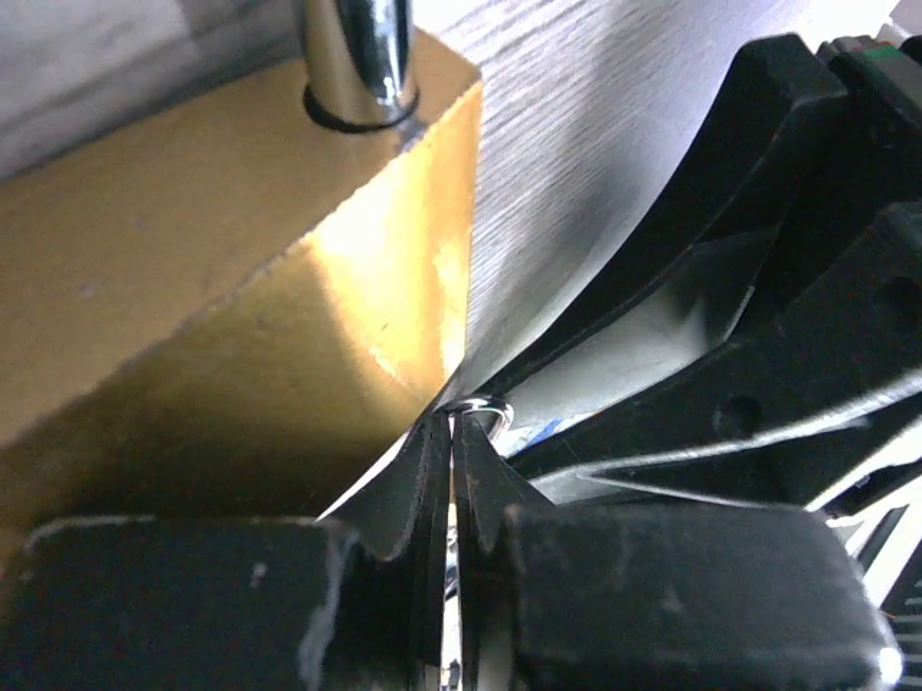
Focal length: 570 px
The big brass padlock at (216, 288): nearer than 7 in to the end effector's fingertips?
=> yes
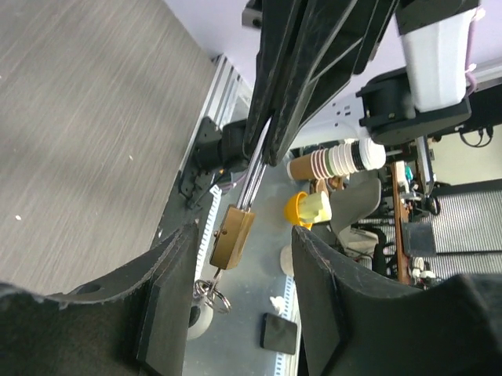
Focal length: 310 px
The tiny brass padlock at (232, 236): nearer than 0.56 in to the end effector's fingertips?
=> no
